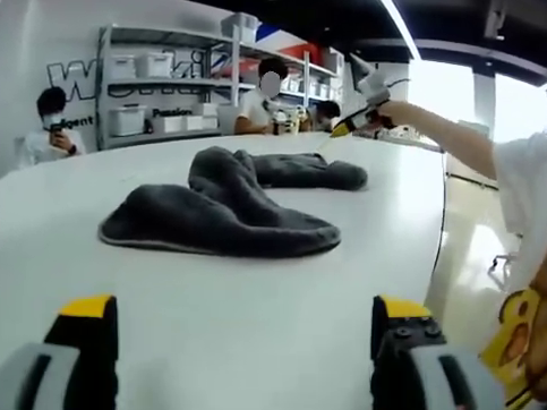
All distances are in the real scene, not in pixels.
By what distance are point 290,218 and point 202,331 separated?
7.56 inches

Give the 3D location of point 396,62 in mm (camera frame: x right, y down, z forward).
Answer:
(3148, -3411, 4546)

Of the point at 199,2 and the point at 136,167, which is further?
the point at 199,2

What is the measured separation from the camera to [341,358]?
5.29 inches

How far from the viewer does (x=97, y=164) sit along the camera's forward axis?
0.619m

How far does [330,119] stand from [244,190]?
243.5cm

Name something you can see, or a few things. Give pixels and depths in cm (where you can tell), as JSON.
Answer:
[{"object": "white table", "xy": [35, 224]}, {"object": "dark grey towel", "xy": [222, 215], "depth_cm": 25.7}]

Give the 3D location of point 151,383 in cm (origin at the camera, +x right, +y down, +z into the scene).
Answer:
(-7.1, 11.2, 10.1)

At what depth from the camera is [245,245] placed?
0.247 metres

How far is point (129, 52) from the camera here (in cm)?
193.9

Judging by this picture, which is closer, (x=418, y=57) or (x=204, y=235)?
(x=204, y=235)

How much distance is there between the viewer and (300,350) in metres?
0.142

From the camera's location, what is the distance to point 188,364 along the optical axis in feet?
0.401

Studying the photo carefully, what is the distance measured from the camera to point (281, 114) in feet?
5.484

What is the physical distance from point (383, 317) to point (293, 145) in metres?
1.028

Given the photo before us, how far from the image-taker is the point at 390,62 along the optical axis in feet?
15.392

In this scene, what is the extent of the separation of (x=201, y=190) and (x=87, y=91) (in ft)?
8.686

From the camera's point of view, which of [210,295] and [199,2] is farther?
[199,2]
